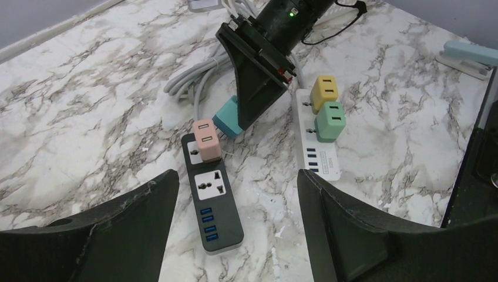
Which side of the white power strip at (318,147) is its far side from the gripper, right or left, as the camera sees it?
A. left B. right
B
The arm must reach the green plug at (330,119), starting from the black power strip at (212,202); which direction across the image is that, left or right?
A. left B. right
B
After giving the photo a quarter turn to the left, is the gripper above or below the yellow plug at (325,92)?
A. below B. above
A
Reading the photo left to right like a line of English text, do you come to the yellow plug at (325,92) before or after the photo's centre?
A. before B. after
B
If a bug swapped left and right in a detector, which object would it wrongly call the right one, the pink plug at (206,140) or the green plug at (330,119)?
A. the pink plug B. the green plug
A
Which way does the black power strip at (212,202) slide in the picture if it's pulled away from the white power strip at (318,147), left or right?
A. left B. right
A
